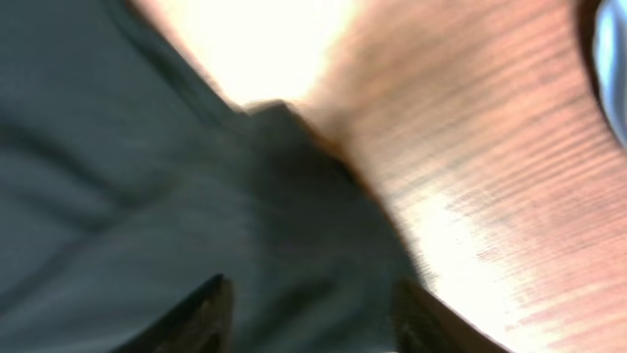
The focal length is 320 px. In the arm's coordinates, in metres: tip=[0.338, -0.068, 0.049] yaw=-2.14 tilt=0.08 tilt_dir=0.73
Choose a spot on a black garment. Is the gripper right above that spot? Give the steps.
Black garment: at (167, 190)
Where the gripper would land: (320, 205)
Offset right in the image ≈ -0.071 m
Offset up in the image ≈ 0.004 m
Image right, in the arm's axes = (cos(yaw), sin(yaw)) = (cos(-2.14), sin(-2.14)) = (-0.539, -0.842)
Image up, in the arm's axes = (-sin(yaw), cos(yaw)) = (0.842, -0.539)
Move = offset right · image right + offset up · image up = -0.071 · (-0.539, -0.842) + 0.004 · (0.842, -0.539) = (0.042, 0.058) m
New position = tip + move = (0.338, -0.068) + (0.042, 0.058) = (0.380, -0.010) m
Length of the move = √(0.042² + 0.058²) = 0.072 m
Lined up (within 0.02 m)? 0.072 ≥ 0.02, so no
